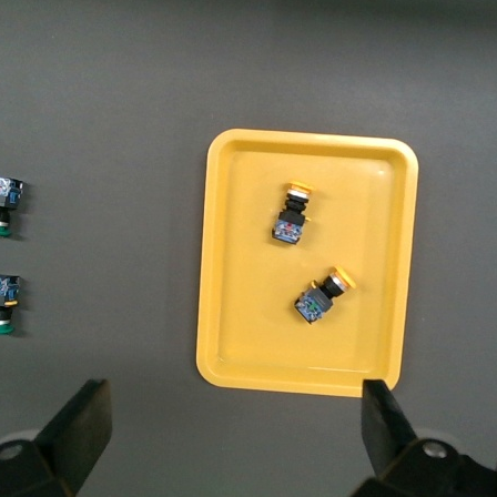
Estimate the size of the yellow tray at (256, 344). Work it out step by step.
Real size ≈ 32.9 cm
Opposite edges: (297, 390), (314, 134)
Apparent size = sqrt((314 - 297)^2 + (390 - 134)^2) = 257 px
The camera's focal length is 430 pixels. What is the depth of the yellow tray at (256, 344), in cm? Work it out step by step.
Depth = focal length * real size / apparent size = 430 * 32.9 / 257 = 55.0 cm
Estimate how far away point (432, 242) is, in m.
0.57
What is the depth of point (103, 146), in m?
0.58
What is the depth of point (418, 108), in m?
0.56
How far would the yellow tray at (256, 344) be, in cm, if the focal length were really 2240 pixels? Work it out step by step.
Depth = focal length * real size / apparent size = 2240 * 32.9 / 257 = 286.8 cm
